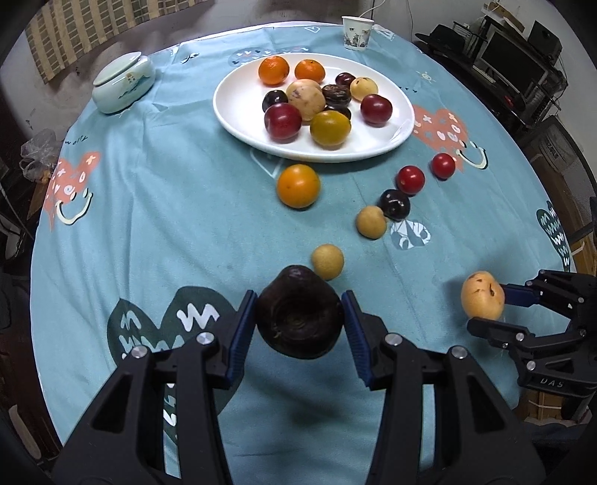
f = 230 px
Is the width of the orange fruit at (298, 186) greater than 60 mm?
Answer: nope
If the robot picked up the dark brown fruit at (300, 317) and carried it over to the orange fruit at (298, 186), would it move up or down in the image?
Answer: up
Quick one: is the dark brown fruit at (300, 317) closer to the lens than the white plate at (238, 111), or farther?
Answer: closer
